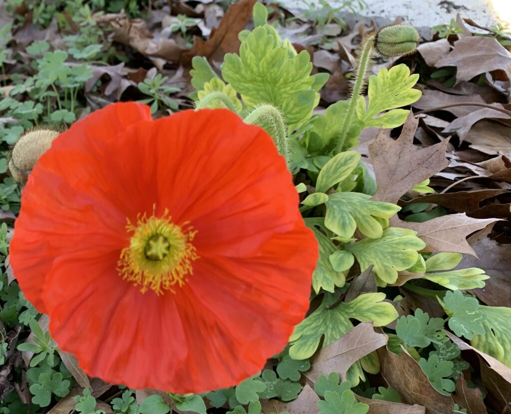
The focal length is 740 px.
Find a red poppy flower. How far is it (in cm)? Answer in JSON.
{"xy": [166, 248], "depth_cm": 22.7}
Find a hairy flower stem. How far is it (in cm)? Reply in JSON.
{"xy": [357, 87], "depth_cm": 28.7}
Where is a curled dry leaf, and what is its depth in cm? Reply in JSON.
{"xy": [403, 162], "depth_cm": 29.0}
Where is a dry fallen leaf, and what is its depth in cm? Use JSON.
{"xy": [447, 232], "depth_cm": 27.4}
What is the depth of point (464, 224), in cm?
27.3
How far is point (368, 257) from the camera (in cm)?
26.8
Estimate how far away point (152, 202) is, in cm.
22.1
